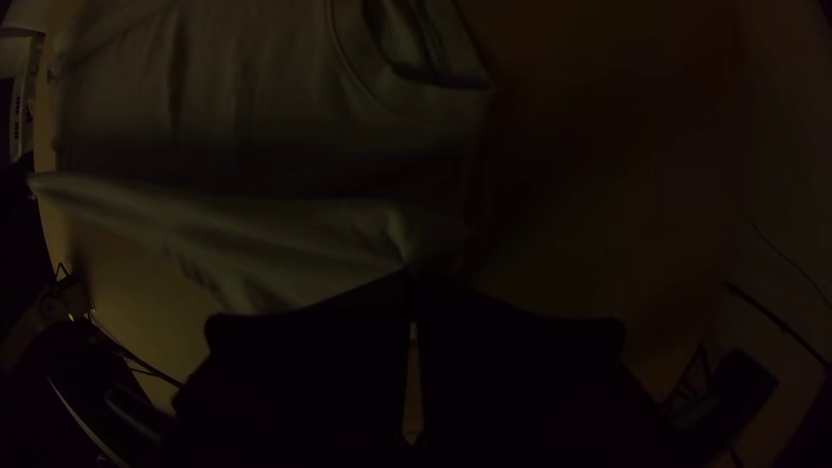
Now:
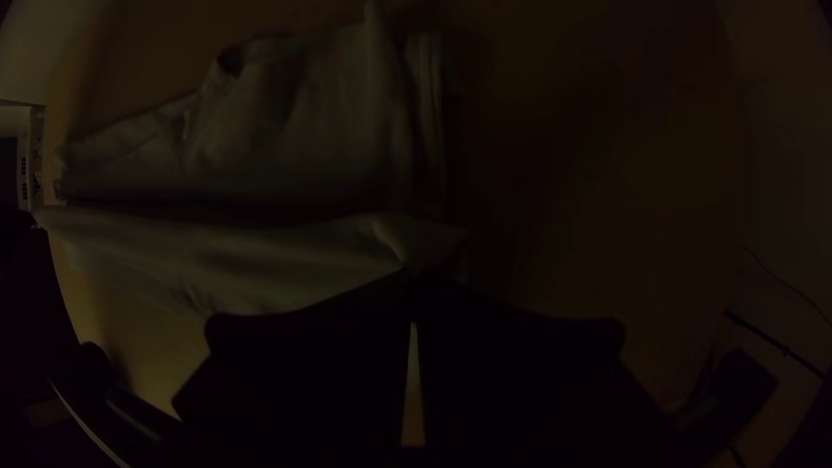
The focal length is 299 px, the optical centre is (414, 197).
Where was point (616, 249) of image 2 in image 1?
[628, 45]
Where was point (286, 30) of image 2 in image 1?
out of view
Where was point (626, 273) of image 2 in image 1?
[644, 78]
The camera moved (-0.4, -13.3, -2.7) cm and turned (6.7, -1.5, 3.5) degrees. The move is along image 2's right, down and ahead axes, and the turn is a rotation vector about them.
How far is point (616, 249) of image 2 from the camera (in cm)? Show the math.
In image 1: (628, 45)
Lens distortion: too large to triangulate
Depth by eye ≈ 17.9 cm
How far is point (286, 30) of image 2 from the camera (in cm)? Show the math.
In image 1: out of view, so can't triangulate
Depth by eye ≈ 17.5 cm
